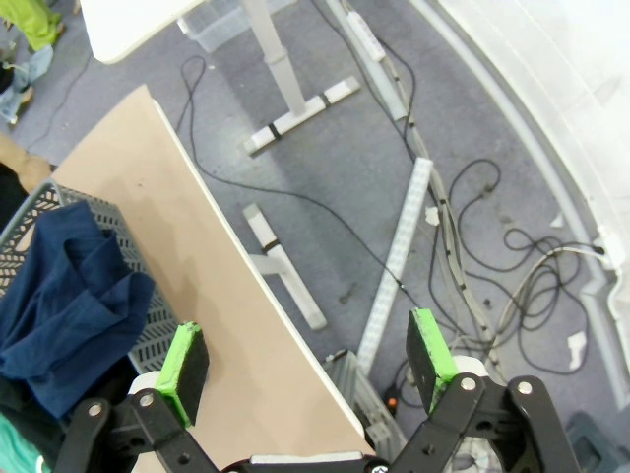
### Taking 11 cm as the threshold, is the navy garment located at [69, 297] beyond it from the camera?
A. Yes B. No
A.

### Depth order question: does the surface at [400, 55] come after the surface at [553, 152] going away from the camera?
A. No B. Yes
B.

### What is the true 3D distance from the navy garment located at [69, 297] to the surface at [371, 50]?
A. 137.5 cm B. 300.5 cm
A.

